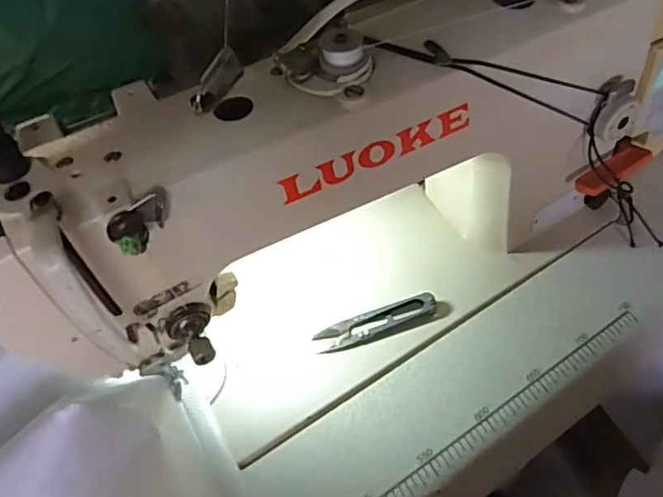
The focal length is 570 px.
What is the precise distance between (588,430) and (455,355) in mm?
743

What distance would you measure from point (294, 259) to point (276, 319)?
5.3 cm

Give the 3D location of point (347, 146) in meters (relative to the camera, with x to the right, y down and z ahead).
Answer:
(0.011, -0.059, 0.329)

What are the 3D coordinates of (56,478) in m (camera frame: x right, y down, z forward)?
(-0.168, 0.143, 0.420)

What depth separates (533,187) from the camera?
17.64 inches

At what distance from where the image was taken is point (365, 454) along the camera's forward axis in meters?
0.421

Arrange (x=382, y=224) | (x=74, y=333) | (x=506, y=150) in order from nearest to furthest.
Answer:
(x=74, y=333)
(x=506, y=150)
(x=382, y=224)

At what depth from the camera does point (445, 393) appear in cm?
43.7

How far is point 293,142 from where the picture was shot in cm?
31.4

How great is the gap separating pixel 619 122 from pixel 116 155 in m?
0.336

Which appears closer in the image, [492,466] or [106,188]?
[106,188]

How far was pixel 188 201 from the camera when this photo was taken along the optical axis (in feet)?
1.026

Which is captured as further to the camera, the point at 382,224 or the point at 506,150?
the point at 382,224

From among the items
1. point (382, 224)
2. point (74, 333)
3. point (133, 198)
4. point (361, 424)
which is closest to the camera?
point (133, 198)

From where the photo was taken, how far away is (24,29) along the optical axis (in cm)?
230.7

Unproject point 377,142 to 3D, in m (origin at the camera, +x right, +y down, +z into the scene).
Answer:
(0.029, -0.063, 0.336)

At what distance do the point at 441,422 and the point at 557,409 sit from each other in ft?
0.294

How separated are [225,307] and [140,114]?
133mm

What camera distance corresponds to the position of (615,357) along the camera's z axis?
0.429m

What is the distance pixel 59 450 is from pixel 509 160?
1.176 feet

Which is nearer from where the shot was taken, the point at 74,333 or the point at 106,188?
the point at 106,188

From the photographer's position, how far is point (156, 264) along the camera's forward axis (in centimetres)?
32.7

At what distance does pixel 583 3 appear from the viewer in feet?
1.137
